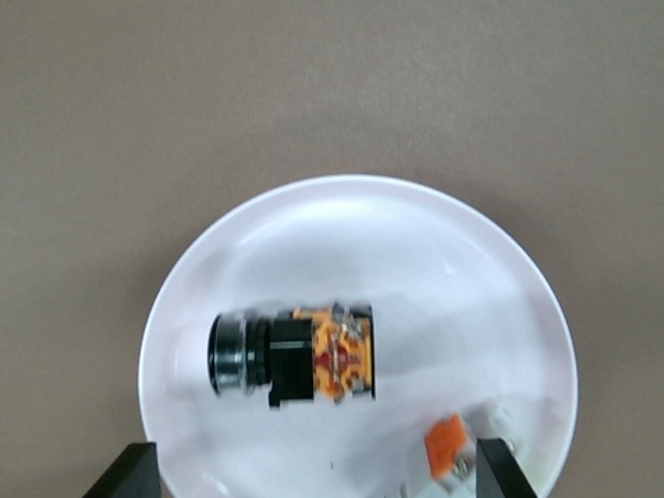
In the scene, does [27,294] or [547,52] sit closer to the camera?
[547,52]

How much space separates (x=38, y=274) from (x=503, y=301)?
0.684 feet

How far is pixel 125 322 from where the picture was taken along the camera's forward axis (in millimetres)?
249

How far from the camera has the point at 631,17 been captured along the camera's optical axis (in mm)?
214

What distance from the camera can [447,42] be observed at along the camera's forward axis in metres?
0.22

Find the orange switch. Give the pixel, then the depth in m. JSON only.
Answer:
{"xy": [295, 355], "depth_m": 0.213}

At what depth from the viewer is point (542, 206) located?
8.95 inches

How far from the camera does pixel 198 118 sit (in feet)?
0.77

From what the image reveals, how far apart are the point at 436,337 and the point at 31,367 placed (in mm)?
188

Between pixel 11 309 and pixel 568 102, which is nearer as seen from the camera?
pixel 568 102

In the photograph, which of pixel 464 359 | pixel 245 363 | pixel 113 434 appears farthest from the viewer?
pixel 113 434

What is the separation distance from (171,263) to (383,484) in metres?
0.14

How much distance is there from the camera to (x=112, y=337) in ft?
0.82

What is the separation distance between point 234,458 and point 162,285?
0.09 metres

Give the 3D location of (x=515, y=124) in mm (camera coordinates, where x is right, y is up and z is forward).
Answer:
(77, 52, 224)

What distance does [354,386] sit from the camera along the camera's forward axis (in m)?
0.21

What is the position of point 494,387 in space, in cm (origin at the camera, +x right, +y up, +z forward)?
(7.2, -6.1, 23.5)

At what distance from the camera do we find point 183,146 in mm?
236

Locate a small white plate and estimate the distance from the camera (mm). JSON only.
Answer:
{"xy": [364, 252], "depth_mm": 232}
